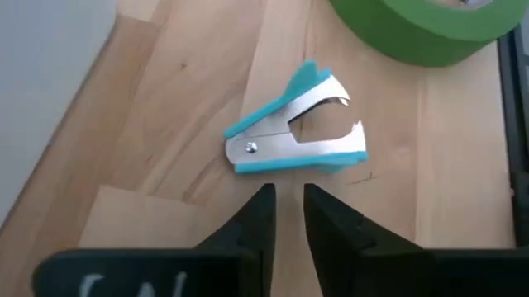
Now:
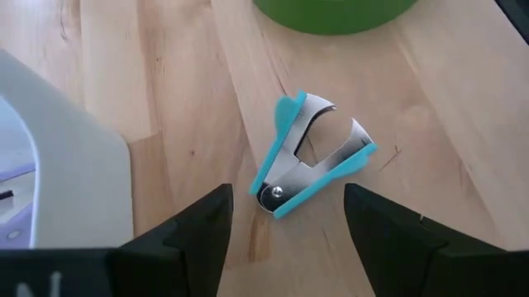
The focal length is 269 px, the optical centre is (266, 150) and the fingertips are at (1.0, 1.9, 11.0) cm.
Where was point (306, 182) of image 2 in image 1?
[285, 153]
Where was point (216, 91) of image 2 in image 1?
[241, 24]
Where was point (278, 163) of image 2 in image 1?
[268, 122]
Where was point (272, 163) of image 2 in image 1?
[262, 118]
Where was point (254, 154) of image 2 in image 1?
[244, 103]
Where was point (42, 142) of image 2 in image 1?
out of view
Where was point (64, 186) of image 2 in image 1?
out of view
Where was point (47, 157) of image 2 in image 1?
out of view
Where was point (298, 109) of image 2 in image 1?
[317, 83]
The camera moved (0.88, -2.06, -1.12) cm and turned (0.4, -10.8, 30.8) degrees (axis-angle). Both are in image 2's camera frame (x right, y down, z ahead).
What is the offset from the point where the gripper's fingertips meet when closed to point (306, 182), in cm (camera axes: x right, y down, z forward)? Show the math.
Same point in image 1: (285, 153)
Lens distortion: small
Without the rotation = (285, 153) rotated by (-0.4, 10.8, -30.8) degrees = (334, 131)
Parallax in y = 131 − 182 = -51 px
Pixels from centre = 131 − 150 = -19 px
Depth = (focal length × move down − pixels from centre × move ahead) ÷ parallax = (269 × (-2.06) − (-19) × (-1.12)) ÷ (-51) = (-554.14 − 21.28) ÷ (-51) = -575.42 ÷ (-51) = 11.3 cm
Right of the camera = (x − centre x) × depth ÷ focal length = (306 − 266) × 11.3 ÷ 269 = 1.7 cm
Down from the camera = (y − centre y) × depth ÷ focal length = (182 − 150) × 11.3 ÷ 269 = 1.3 cm
From the fingertips = (right, down, depth) − fingertips = (1.7, 1.3, 11.3) − (1.0, 1.9, 11.0) = (0.7, -0.6, 0.3) cm
Between the fingers? maybe
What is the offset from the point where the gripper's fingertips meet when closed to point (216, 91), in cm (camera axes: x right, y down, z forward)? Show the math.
Same point in image 1: (241, 24)
Lens distortion: small
Without the rotation = (241, 24) rotated by (-0.4, 10.8, -30.8) degrees = (230, 46)
Parallax in y = 46 − 91 = -45 px
Pixels from centre = 46 − 150 = -104 px
Depth = (focal length × move down − pixels from centre × move ahead) ÷ parallax = (269 × (-2.06) − (-104) × (-1.12)) ÷ (-45) = (-554.14 − 116.48) ÷ (-45) = -670.62 ÷ (-45) = 14.9 cm
Right of the camera = (x − centre x) × depth ÷ focal length = (216 − 266) × 14.9 ÷ 269 = -2.8 cm
Down from the camera = (y − centre y) × depth ÷ focal length = (91 − 150) × 14.9 ÷ 269 = -3.3 cm
From the fingertips = (right, down, depth) − fingertips = (-2.8, -3.3, 14.9) − (1.0, 1.9, 11.0) = (-3.8, -5.2, 3.9) cm
Between the fingers? no
